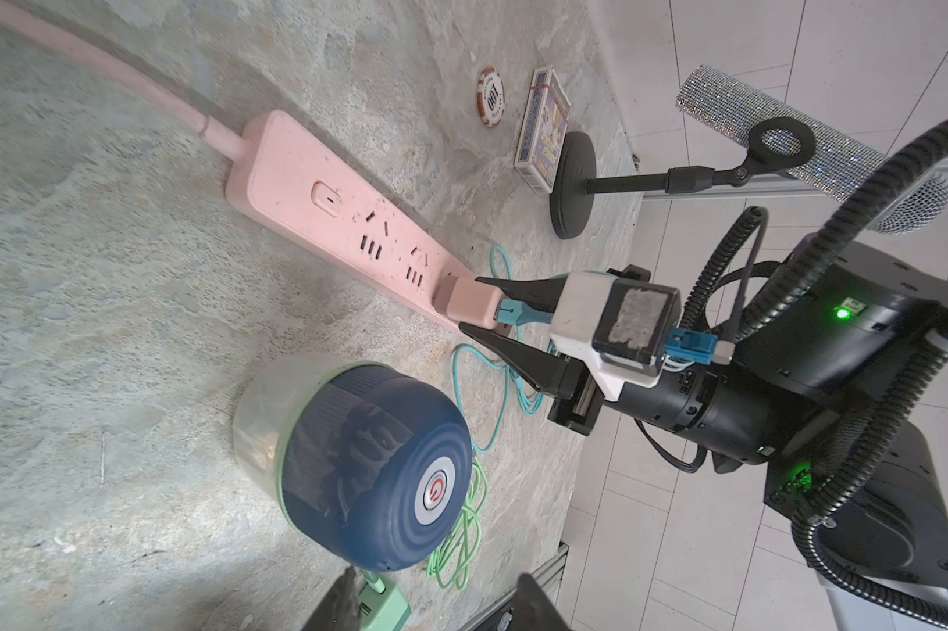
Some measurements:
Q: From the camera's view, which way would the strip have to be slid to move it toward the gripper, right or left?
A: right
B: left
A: A
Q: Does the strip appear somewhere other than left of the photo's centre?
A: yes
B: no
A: B
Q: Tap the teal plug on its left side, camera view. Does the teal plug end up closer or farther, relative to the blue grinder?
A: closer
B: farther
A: B
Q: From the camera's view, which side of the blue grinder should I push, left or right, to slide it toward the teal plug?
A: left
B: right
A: A
